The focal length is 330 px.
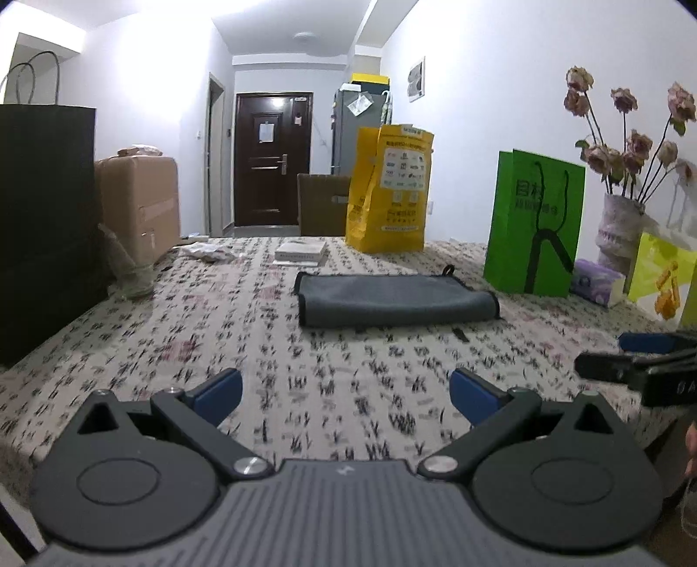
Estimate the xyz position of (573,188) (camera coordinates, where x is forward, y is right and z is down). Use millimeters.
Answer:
(497, 439, -199)

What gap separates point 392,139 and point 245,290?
0.46m

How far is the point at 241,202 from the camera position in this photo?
469.5 centimetres

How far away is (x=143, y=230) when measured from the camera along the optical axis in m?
0.52

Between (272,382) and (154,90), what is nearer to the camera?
(272,382)

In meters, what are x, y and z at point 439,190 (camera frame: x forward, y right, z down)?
(2.051, 0.617, -0.671)

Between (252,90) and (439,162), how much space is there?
370.1 cm

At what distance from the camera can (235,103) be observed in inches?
164.85

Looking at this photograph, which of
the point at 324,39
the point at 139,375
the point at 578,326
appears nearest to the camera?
the point at 139,375

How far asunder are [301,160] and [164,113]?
2515mm

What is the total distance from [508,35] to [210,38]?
321.1cm

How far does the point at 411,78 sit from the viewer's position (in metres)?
2.31

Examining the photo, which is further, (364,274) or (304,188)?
(304,188)

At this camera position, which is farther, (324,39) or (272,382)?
(324,39)

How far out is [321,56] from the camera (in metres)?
3.87

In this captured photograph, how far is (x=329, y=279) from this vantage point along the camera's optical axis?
55.0 centimetres

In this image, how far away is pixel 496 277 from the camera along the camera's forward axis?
0.59m

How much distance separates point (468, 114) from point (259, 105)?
12.622 ft

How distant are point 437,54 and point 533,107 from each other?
48.23 inches

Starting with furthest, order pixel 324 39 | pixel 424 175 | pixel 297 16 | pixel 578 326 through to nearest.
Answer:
pixel 324 39 → pixel 297 16 → pixel 424 175 → pixel 578 326

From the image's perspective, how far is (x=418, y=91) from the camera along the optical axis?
2.21 metres

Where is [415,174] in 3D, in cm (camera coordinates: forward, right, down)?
(71.9, 16.0, -27.2)

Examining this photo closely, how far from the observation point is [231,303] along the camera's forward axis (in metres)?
0.47
